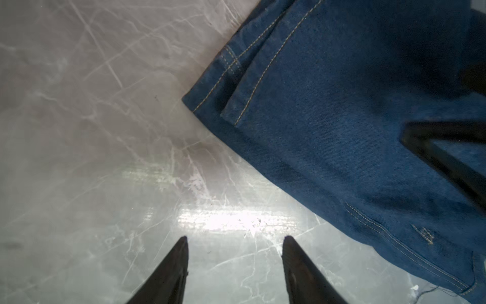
Operator check: the denim located at x=342, y=118 left or right of TCP?
(A) left (B) right
(B) right
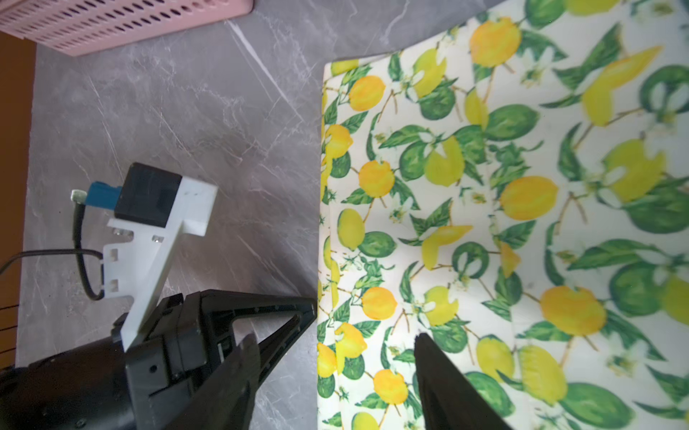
Operator check: the pink perforated basket located at x=123, y=22 left or right of TCP?
(A) right (B) left
(B) left
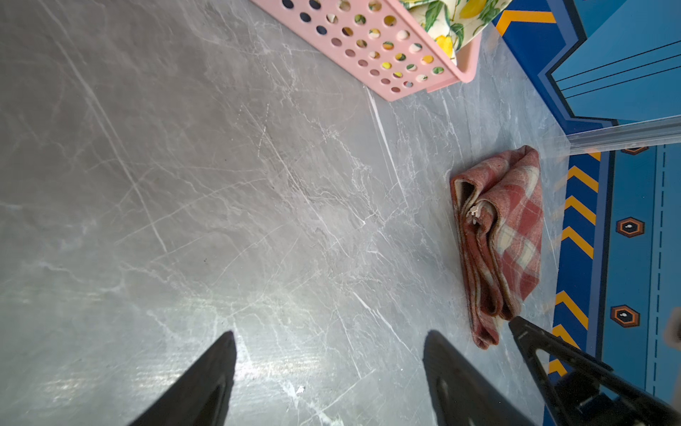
Operator check: the lemon-print skirt located at x=446, y=22 left or right of TCP?
(A) left (B) right
(B) right
